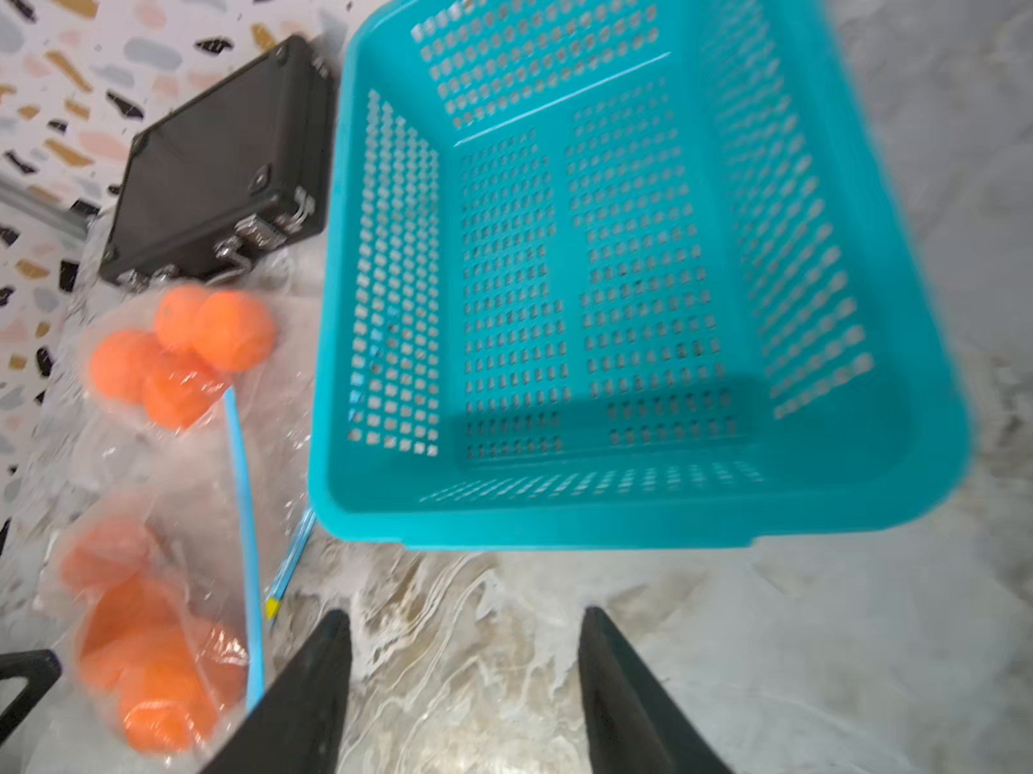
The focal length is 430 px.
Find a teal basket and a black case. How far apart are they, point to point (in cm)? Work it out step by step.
Teal basket: at (631, 350), depth ~ 27.7 cm
Black case: at (226, 170), depth ~ 44.1 cm
Gap across the image ~ 39.3 cm
Depth gap = 44.1 - 27.7 = 16.4 cm
Straight-line distance = sqrt(gap across the image**2 + depth gap**2) = sqrt(39.3**2 + 16.4**2) = 42.6 cm
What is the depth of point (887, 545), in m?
0.205
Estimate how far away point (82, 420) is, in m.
0.561
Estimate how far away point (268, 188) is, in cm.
39.7
